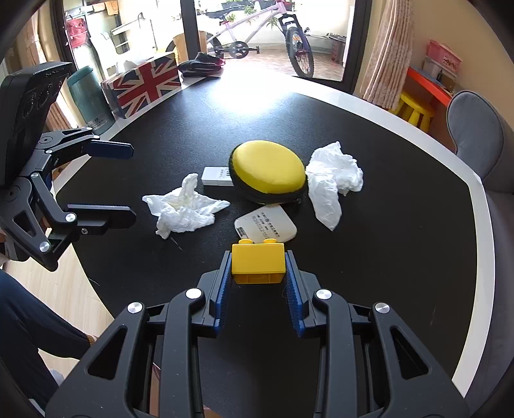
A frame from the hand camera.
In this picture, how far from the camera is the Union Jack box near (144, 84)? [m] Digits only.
0.307
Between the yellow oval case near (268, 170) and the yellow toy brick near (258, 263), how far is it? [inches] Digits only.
3.5
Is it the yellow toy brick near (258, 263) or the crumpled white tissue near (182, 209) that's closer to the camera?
yellow toy brick
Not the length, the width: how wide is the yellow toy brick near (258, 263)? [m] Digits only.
0.031
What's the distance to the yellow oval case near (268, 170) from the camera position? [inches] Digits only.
6.7
